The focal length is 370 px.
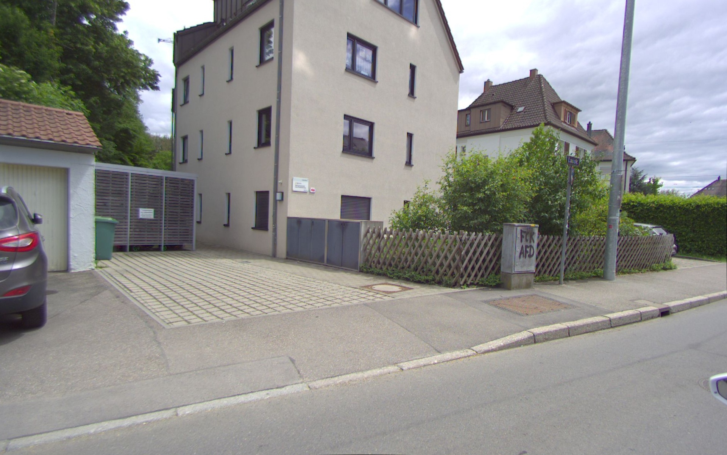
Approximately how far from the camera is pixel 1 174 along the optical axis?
7.14m

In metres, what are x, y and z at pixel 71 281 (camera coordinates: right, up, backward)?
(-5.41, -0.91, -6.84)

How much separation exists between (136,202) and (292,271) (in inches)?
281

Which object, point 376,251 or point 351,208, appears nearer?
point 376,251

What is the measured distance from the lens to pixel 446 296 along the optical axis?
6.64 meters

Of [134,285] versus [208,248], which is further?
[208,248]

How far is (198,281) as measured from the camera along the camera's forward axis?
7243mm

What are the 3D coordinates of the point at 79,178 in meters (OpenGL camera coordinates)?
(-5.99, 1.04, -7.78)

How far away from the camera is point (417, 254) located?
8.32 meters

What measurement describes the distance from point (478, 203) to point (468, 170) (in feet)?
2.63

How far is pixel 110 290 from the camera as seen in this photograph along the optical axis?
20.8ft

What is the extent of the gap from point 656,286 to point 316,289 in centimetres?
812

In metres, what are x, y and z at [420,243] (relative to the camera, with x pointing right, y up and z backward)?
(1.19, -0.29, -8.19)

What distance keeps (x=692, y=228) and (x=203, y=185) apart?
74.1ft

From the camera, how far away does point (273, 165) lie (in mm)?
12166

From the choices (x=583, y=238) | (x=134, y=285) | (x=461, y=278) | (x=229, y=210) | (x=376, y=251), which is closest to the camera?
(x=134, y=285)

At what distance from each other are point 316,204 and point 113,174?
6.06m

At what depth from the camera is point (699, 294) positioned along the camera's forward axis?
8.45 meters

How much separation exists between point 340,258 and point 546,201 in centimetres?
530

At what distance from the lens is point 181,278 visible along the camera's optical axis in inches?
294

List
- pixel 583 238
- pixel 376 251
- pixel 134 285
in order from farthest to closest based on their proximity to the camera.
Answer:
pixel 583 238, pixel 376 251, pixel 134 285

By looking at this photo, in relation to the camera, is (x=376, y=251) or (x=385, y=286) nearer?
(x=385, y=286)

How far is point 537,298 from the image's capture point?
275 inches
